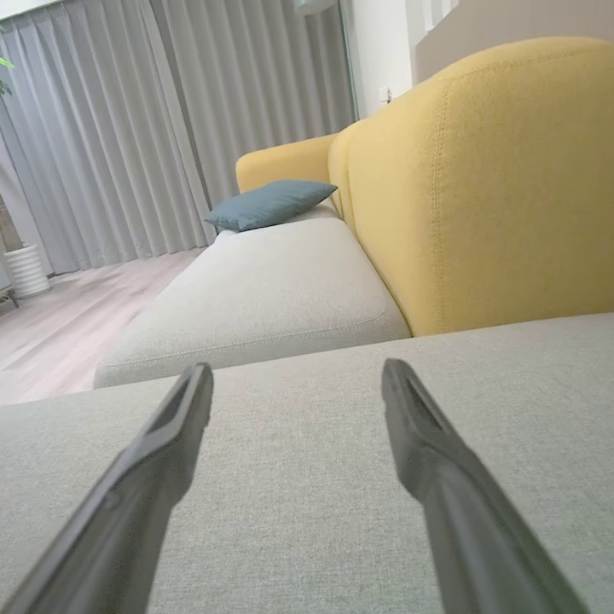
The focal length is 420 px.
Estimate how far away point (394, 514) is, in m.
0.26
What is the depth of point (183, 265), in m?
3.22
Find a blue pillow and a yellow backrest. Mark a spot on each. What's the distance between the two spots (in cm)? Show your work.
Blue pillow: pixel (262, 207), depth ≈ 171.5 cm
Yellow backrest: pixel (501, 169), depth ≈ 51.2 cm
Difference in the image plane ≈ 50.3 cm
Depth difference = 171.5 − 51.2 = 120.3 cm
Straight-line distance = √(difference in the image plane² + depth difference²) = √(50.3² + 120.3²) = 130.4 cm
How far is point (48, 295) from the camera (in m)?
3.16
